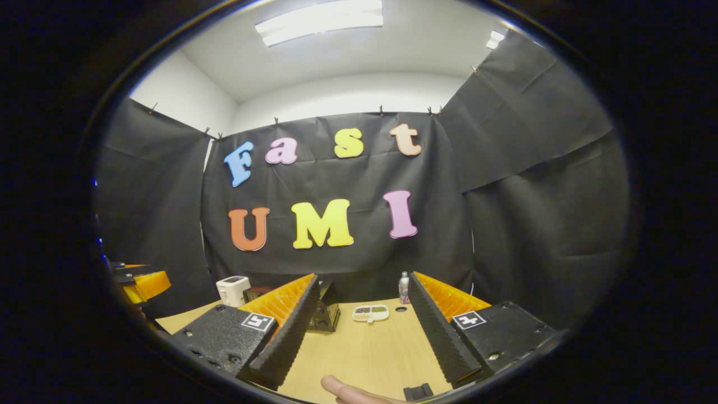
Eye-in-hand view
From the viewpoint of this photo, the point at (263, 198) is 1.070 m away.
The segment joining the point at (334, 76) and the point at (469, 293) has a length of 2.764 m.
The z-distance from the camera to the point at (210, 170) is 1.071 m.
